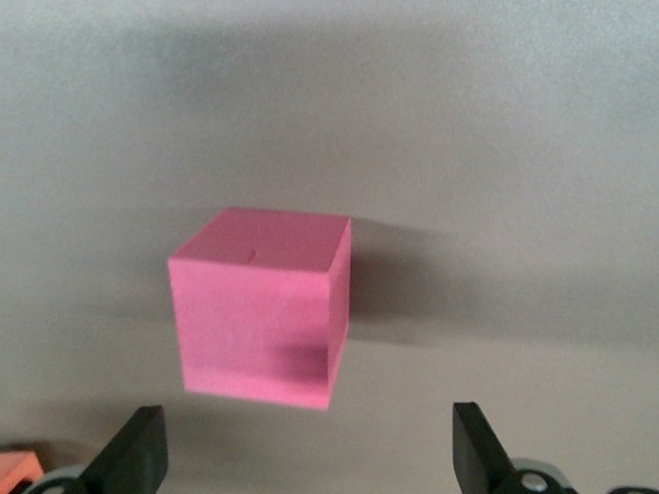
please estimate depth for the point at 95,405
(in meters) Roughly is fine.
Close to 0.30 meters.
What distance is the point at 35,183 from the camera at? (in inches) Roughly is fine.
The depth is 10 inches.
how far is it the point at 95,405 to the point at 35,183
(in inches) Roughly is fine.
Estimated: 5 inches.
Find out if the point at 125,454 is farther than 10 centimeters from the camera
Yes
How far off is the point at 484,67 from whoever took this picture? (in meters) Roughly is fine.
Depth: 0.18 meters.
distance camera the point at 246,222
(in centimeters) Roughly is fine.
Somewhere near 21 centimeters.
